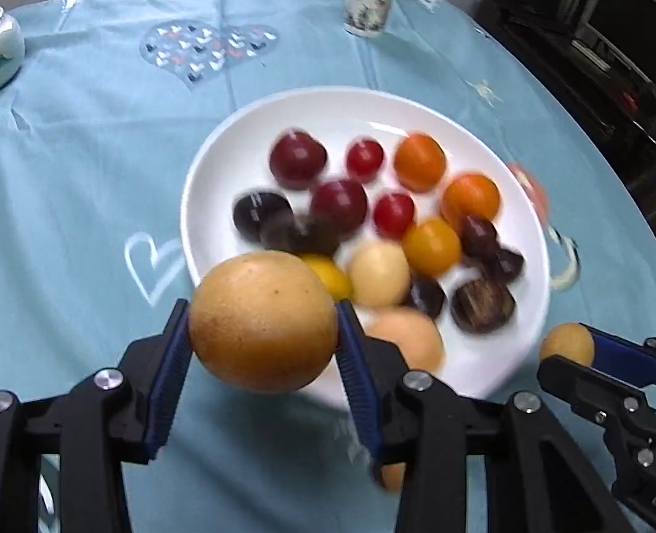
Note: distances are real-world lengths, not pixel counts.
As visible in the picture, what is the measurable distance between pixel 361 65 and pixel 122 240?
0.314 metres

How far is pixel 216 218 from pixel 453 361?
172mm

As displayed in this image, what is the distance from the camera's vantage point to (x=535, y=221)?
263mm

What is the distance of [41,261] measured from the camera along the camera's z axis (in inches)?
7.91

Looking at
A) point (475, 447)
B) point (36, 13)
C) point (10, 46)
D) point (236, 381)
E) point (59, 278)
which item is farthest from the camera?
point (36, 13)

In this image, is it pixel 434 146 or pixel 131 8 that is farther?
pixel 131 8

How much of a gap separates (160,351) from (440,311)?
0.172m

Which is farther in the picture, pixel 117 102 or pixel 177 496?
pixel 117 102

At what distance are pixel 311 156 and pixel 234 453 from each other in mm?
187

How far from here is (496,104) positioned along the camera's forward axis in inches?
14.99

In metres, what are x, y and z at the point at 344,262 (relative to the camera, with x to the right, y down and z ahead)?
(0.011, -0.002, 0.246)

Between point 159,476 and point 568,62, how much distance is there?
125.1cm

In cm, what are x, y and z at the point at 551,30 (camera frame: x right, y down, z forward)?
(71.9, -65.3, 83.8)

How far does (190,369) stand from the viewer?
7.77 inches

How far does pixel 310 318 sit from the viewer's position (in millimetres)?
106

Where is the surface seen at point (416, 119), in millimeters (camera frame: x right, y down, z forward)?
(80, -123, 305)

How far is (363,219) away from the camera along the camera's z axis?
0.778 feet

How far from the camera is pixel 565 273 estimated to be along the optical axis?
283mm

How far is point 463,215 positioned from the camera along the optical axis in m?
0.251

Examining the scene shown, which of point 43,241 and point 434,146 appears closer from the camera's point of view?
point 43,241

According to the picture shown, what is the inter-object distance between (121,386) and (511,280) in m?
0.242

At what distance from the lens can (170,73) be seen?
0.325 meters

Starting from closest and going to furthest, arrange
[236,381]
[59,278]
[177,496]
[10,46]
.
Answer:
[236,381] < [177,496] < [59,278] < [10,46]
